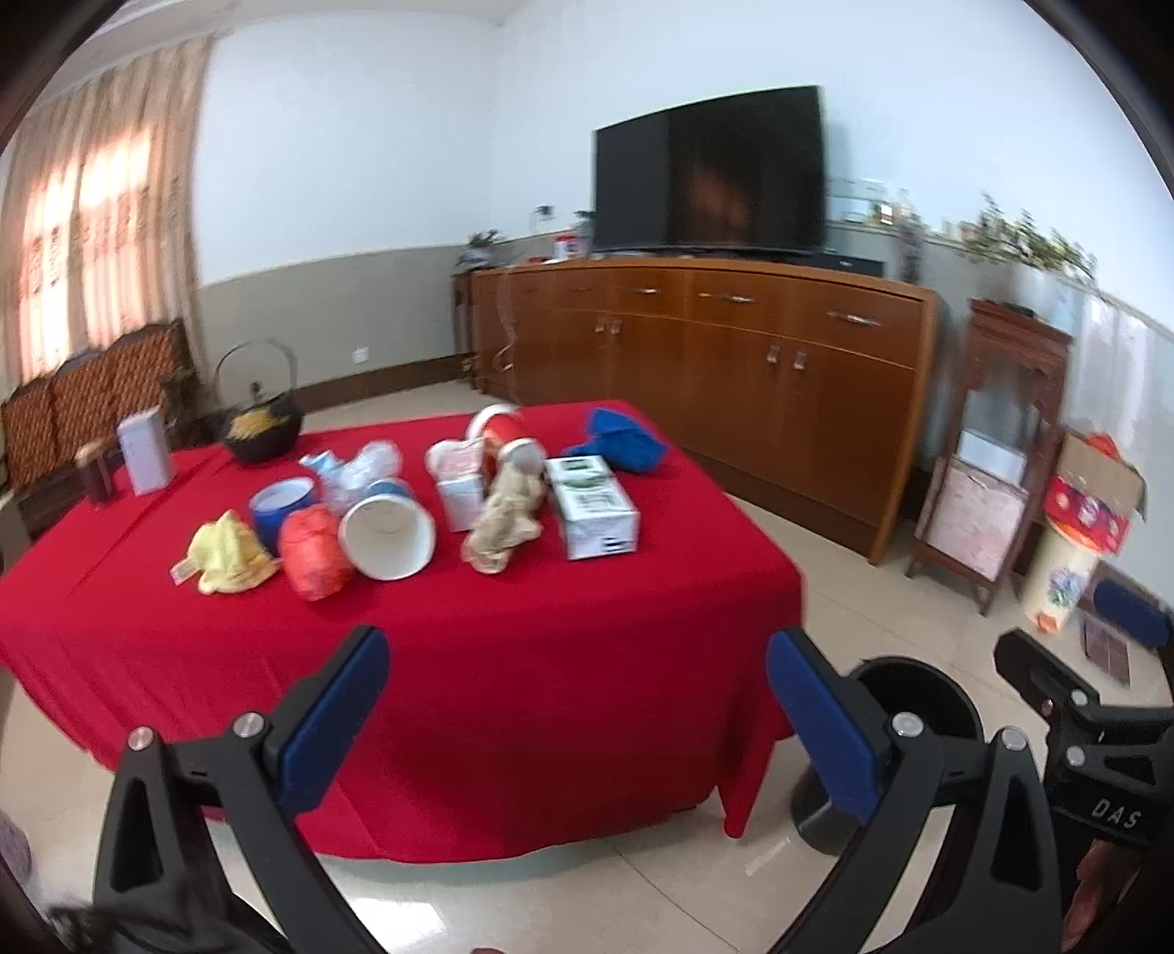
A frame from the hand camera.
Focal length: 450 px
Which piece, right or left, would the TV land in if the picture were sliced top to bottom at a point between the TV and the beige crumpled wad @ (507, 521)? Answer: right
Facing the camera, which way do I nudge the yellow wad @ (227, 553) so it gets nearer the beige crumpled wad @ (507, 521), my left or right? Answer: left
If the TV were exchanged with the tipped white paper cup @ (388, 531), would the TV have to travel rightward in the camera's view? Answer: no
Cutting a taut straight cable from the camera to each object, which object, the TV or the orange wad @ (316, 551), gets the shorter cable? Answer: the orange wad
